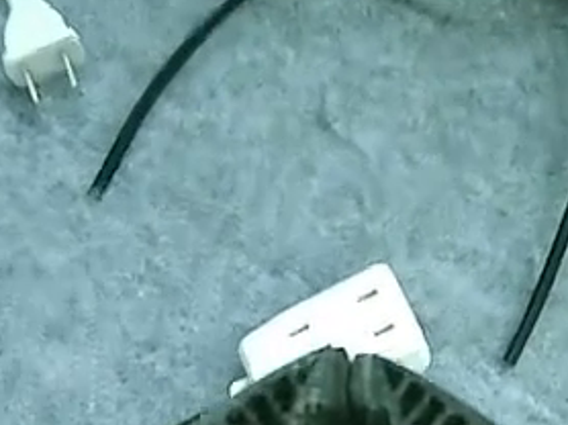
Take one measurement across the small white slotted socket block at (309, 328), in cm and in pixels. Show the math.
True size ≈ 4.9 cm
Opposite edges: (243, 337), (415, 316)
Size in pixels = sqrt((415 - 243)^2 + (337 - 316)^2) = 173 px
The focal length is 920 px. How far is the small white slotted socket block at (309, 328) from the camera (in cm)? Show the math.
Depth = focal length * true size / size in pixels = 920 * 4.9 / 173 = 26.1 cm
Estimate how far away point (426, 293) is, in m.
0.285
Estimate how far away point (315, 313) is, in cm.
26.0
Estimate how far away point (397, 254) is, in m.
0.287
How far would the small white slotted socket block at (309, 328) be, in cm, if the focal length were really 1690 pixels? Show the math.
Depth = focal length * true size / size in pixels = 1690 * 4.9 / 173 = 47.9 cm
